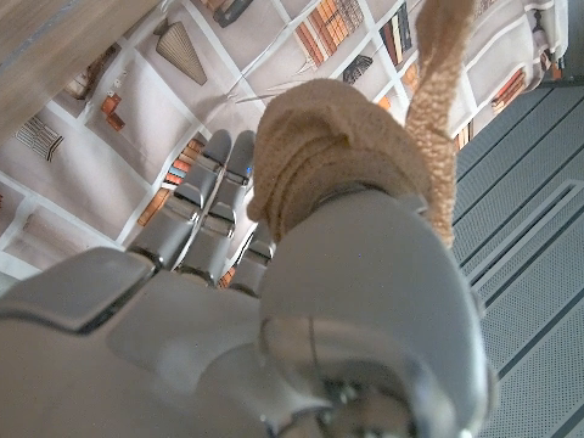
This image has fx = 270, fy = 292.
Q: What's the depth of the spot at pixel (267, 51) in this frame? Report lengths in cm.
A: About 67.1 centimetres from the camera.
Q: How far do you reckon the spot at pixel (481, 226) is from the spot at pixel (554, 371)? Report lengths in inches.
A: Roughly 27.1 inches in a straight line.
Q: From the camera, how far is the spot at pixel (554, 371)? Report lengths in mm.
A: About 1091 millimetres from the camera.
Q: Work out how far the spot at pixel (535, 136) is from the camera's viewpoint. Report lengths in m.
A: It's roughly 1.782 metres from the lens.
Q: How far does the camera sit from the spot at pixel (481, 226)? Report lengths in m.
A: The depth is 1.583 metres.
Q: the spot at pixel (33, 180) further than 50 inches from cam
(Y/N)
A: N
